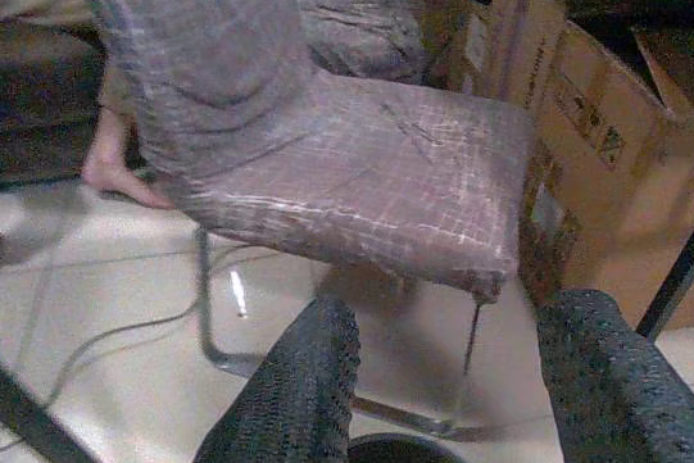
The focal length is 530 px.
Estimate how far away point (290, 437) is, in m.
0.063
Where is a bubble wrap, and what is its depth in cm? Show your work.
Pixel: (290, 157)
Endpoints: (125, 74), (524, 170)
Size in pixels = √((524 − 125)² + (170 − 74)²) = 410 px
Real size ≈ 50.6 cm
Distance = focal length × real size ÷ size in pixels = 530 × 50.6 ÷ 410 = 65.4 cm
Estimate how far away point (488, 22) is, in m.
1.192
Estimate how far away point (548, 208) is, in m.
0.997
